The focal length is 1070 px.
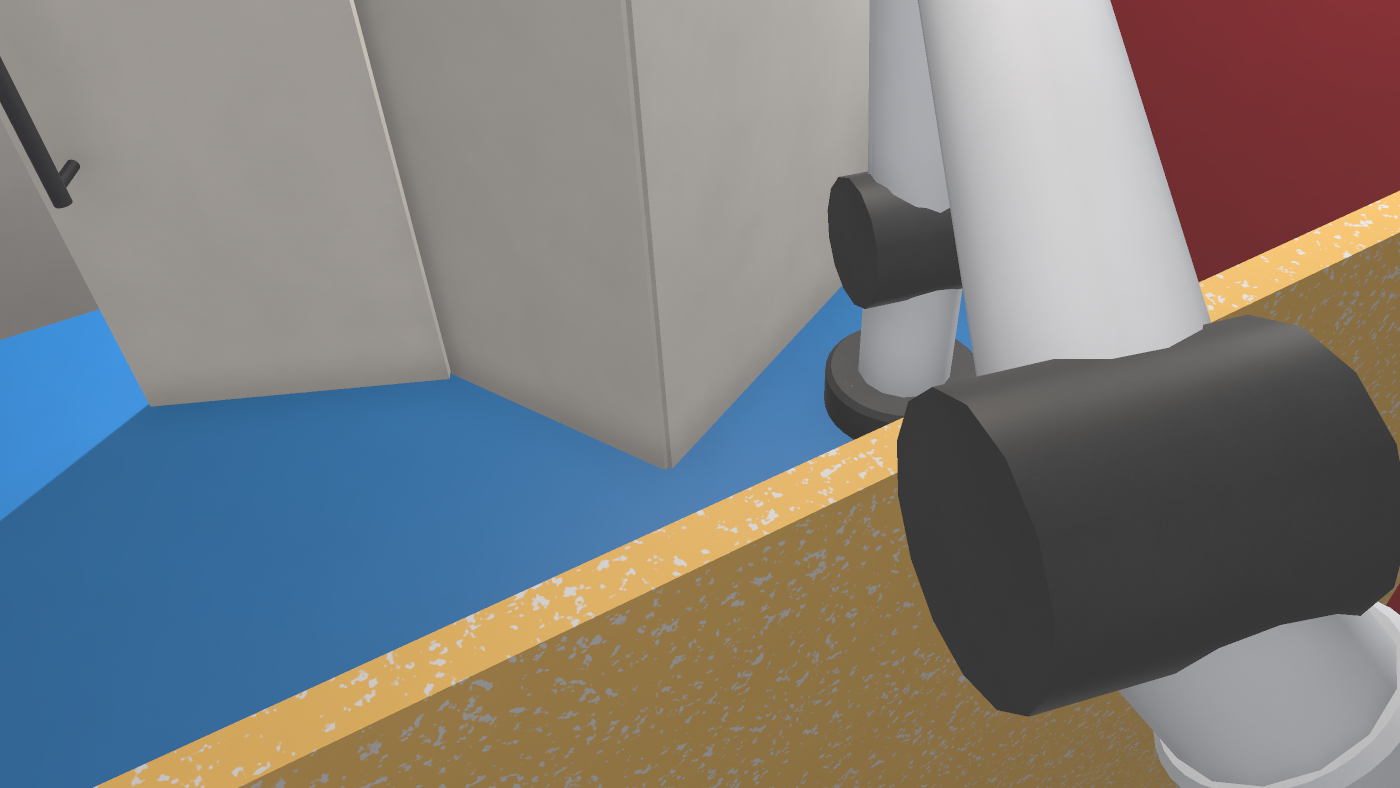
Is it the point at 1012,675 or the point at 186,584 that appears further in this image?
the point at 186,584

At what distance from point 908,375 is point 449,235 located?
323mm

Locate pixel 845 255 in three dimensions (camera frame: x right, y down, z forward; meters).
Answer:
(0.094, -0.089, 0.686)

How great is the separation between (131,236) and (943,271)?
53.2cm

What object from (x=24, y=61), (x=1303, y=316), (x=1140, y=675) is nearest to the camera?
(x=1140, y=675)

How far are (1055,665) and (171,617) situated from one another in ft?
1.944

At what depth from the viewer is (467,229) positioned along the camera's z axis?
2.305 ft

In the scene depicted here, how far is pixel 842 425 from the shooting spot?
74.8 cm

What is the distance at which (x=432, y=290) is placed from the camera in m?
0.771

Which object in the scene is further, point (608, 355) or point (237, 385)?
point (237, 385)

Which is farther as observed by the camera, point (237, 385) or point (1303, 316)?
point (237, 385)

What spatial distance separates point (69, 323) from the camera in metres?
0.898

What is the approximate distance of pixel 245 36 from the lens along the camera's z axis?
24.85 inches

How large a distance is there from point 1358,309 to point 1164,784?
439mm

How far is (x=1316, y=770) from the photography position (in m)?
0.263

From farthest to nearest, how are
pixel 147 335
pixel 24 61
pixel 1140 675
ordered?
pixel 147 335 > pixel 24 61 > pixel 1140 675

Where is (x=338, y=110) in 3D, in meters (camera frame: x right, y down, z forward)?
(-0.226, -0.177, 0.667)

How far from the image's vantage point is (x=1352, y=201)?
1.040 meters

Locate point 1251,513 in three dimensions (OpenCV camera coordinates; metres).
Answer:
(0.123, 0.027, 0.238)

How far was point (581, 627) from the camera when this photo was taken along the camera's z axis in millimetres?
311

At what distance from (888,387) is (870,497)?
0.389m

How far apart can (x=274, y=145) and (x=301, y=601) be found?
289 millimetres

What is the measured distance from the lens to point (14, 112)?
613mm
